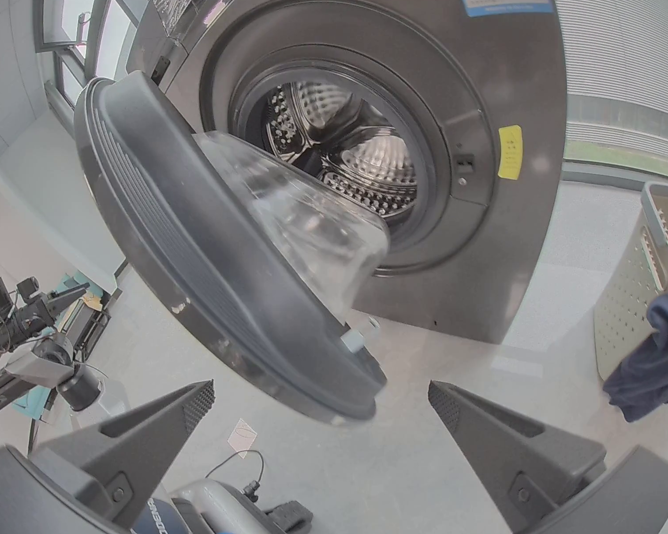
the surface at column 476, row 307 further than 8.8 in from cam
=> Yes
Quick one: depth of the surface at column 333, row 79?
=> 7.6 in
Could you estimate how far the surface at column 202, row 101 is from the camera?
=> 10.7 in
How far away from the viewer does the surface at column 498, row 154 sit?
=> 6.9 in
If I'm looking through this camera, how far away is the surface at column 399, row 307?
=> 20.8 in
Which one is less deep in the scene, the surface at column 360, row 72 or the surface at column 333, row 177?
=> The surface at column 360, row 72
